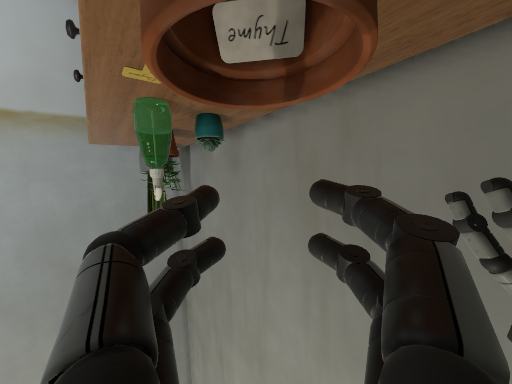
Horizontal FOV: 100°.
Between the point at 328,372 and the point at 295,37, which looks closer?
the point at 295,37

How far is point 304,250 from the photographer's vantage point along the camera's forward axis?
1.878ft

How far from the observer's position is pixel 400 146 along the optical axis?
378mm

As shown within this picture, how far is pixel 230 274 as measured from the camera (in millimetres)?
908

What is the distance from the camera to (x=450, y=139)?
1.068 ft

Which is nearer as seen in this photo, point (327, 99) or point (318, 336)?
point (327, 99)

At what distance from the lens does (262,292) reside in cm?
73.7

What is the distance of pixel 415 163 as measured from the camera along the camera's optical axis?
0.36 meters

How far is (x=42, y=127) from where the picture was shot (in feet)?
3.23

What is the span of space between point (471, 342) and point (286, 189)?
22.57 inches

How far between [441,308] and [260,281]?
75.4 cm

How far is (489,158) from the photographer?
0.29 metres

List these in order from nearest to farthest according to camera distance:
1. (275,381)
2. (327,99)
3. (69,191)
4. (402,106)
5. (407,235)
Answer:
(407,235)
(402,106)
(327,99)
(275,381)
(69,191)

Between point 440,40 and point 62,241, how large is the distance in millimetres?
1472

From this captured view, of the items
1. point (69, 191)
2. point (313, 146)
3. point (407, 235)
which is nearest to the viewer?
point (407, 235)

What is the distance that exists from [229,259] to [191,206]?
2.800 ft

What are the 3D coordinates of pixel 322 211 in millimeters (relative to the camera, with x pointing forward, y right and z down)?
(518, 160, 47)

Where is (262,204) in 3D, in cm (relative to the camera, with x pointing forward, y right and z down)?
(70.0, 2.1, 4.1)

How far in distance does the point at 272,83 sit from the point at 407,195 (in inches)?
13.07

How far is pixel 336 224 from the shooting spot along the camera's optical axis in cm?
49.0

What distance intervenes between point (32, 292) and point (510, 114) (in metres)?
1.62

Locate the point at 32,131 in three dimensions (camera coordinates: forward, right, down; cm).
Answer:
(96.5, -100.2, -27.1)

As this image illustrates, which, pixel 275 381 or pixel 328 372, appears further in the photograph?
pixel 275 381
